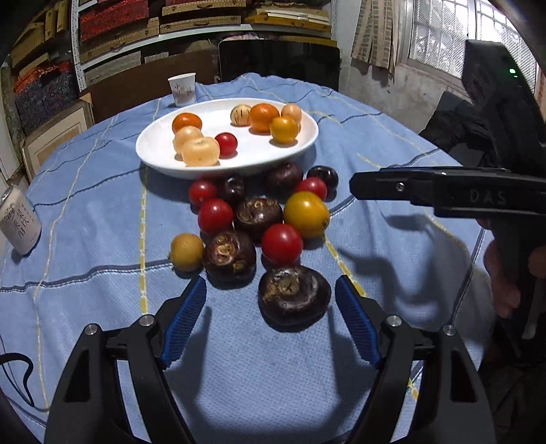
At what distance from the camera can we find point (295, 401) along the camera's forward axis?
91 millimetres

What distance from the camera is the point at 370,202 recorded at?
0.651ft

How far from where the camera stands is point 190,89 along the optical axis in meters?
0.42

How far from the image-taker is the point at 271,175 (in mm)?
198

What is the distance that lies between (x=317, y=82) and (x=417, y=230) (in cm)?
165.6

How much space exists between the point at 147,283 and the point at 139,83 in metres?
1.35

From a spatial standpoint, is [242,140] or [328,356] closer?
[328,356]

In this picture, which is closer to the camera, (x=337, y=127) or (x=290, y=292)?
(x=290, y=292)

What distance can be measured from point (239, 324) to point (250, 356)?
2.3 cm

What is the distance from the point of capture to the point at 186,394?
0.296ft

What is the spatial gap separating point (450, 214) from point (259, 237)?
13.1 cm

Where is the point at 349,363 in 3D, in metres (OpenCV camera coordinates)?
(0.051, 0.088, 0.106)

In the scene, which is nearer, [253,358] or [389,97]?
[253,358]

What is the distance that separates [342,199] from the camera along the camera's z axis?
0.21m

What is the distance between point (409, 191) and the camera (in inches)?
3.84

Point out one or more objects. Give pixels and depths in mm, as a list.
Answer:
- white plate (163, 155): 245 mm
- yellow tomato (306, 213): 154 mm
- paper cup (182, 89): 405 mm

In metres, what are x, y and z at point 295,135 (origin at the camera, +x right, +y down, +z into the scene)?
(0.033, -0.119, 0.258)

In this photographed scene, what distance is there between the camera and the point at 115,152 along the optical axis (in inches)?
11.46
